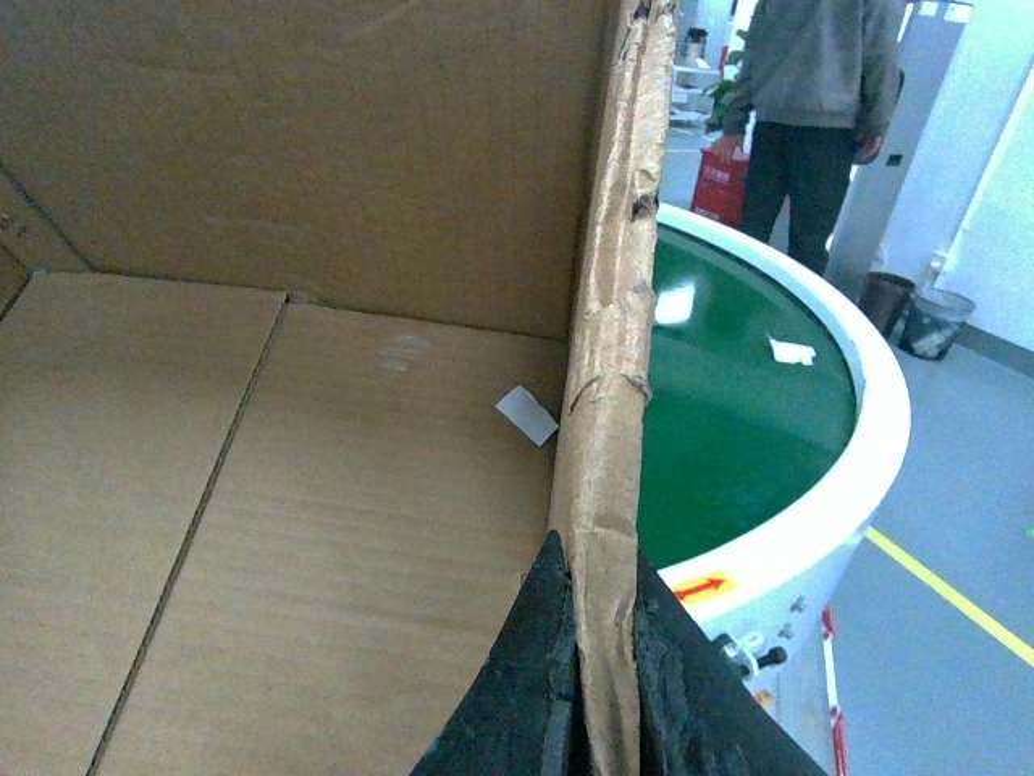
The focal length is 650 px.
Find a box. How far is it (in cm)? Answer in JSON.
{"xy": [307, 238], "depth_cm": 29.6}
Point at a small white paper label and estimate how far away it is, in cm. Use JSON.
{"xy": [519, 404], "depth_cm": 30.8}
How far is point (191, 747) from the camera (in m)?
0.229
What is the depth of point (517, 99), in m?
0.218
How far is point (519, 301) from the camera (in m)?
0.310
